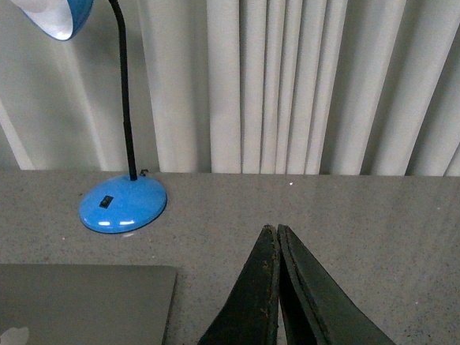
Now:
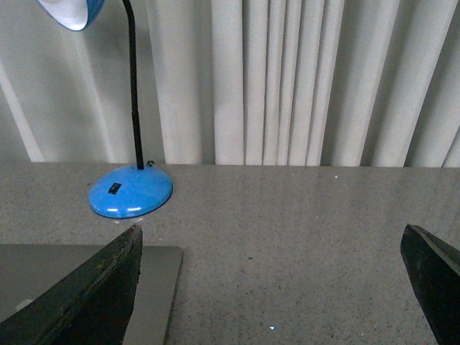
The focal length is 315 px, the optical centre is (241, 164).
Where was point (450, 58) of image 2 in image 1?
[456, 66]
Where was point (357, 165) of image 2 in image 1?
[358, 174]
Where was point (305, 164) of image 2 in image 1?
[304, 173]
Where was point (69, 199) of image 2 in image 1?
[59, 211]
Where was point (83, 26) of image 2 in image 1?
[69, 36]
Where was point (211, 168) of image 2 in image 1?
[207, 177]
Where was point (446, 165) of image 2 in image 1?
[449, 174]
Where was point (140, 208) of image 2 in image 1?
[133, 221]
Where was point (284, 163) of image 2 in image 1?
[282, 172]
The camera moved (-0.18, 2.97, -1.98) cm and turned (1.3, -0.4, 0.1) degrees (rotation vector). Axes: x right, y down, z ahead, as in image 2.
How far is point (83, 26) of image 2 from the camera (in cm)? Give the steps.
Same point in image 1: (69, 36)
Lens distortion: small
With the camera's turn undone = (69, 36) rotated by (-1.3, 0.4, -0.1) degrees = (73, 45)
Disparity in y = 45 - 26 = 19 px
Pixels from centre = 45 - 164 = -119 px
Depth = (focal length * move down - pixels from centre * move ahead) / disparity = (315 * 2.97 - (-119) * (-1.98)) / 19 = (935.55 - 235.62) / 19 = 699.93 / 19 = 36.8 cm
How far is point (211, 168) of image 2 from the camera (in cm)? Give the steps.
Same point in image 1: (207, 177)
Lens distortion: small
With the camera's turn undone = (207, 177) rotated by (-1.3, 0.4, -0.1) degrees = (209, 184)
Disparity in y = 184 - 168 = 16 px
Pixels from centre = 184 - 164 = 20 px
Depth = (focal length * move down - pixels from centre * move ahead) / disparity = (315 * 2.97 - 20 * (-1.98)) / 16 = (935.55 - (-39.6)) / 16 = 975.15 / 16 = 60.9 cm
